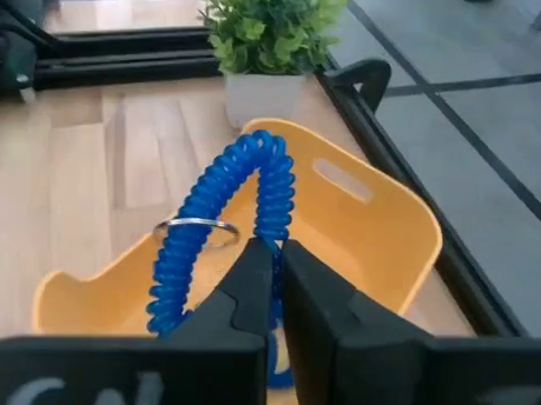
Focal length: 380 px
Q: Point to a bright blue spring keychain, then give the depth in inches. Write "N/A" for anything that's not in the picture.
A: <274, 203>, 4 inches
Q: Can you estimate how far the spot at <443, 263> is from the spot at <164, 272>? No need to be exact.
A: 10 inches
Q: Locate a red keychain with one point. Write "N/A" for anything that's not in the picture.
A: N/A
